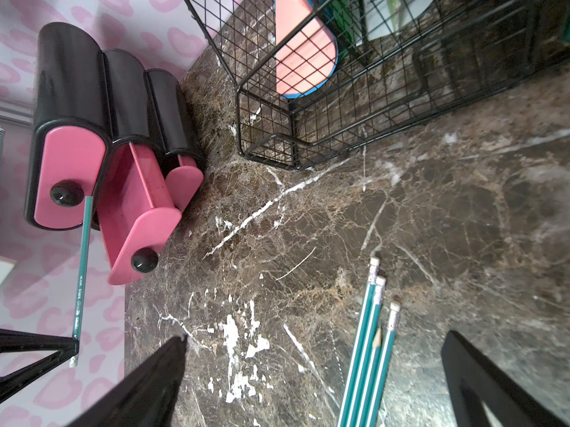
Prompt: How far is the teal pencil near column 361, row 328 displaced sideways from the gripper fingers in m? Answer in JSON. Use signs: + is left.
Response: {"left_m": -0.044}

Prompt: would 0.03 m of forward travel leave the gripper short of the teal pencil near column 361, row 328
Answer in JSON.
Response: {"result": true}

